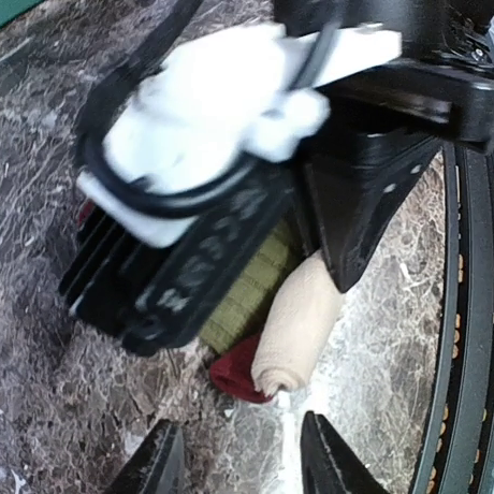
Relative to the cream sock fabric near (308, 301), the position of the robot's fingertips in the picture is lower.
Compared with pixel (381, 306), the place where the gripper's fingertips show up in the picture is lower.
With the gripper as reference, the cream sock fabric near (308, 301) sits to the right.
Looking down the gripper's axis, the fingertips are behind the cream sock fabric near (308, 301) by 5 cm.
